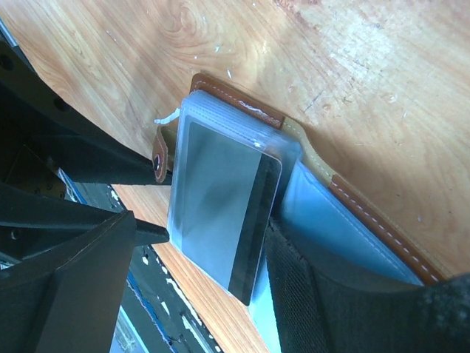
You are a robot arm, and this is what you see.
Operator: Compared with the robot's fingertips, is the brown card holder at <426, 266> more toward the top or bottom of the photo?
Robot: The brown card holder at <426, 266> is closer to the bottom edge than the robot's fingertips.
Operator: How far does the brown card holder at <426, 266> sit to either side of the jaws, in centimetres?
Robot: Best guess: 8.3 cm right.
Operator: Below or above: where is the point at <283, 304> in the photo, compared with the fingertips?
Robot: In the photo, the point at <283, 304> is below the fingertips.
